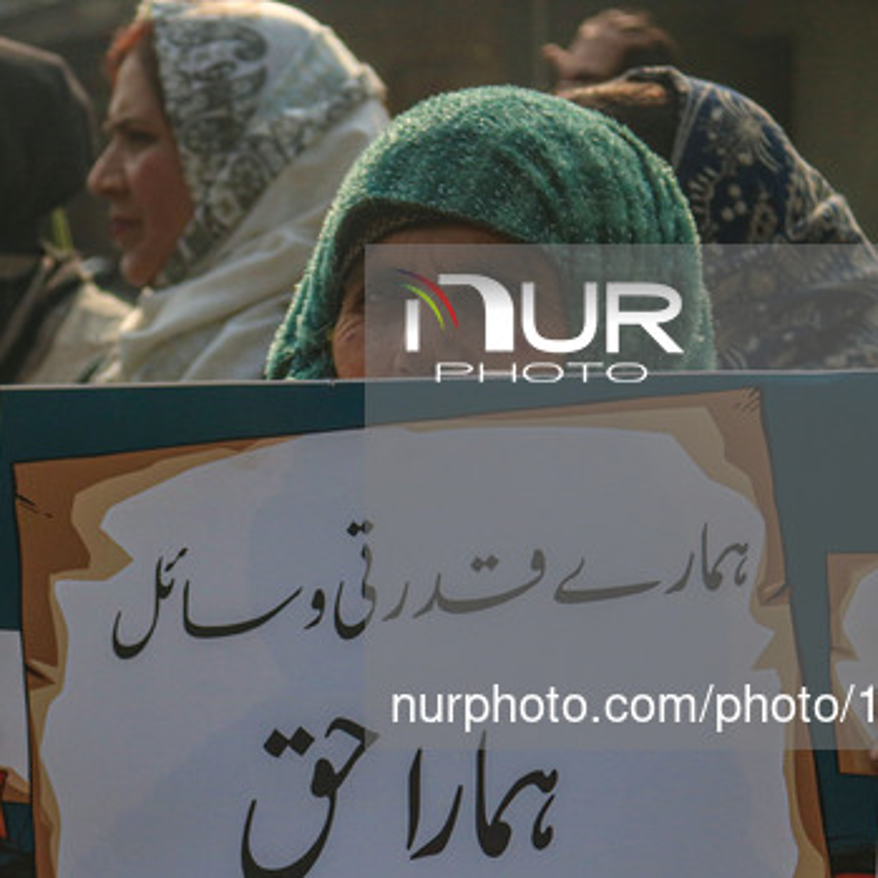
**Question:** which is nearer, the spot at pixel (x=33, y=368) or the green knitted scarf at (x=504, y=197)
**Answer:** The green knitted scarf at (x=504, y=197).

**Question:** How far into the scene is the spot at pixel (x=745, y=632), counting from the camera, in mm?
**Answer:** 1288 millimetres.

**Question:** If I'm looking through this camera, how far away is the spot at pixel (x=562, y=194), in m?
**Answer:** 1.453 metres.

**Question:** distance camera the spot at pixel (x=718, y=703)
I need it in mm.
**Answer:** 1286 millimetres.

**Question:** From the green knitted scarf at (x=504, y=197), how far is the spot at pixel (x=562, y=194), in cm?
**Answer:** 3.7 centimetres.

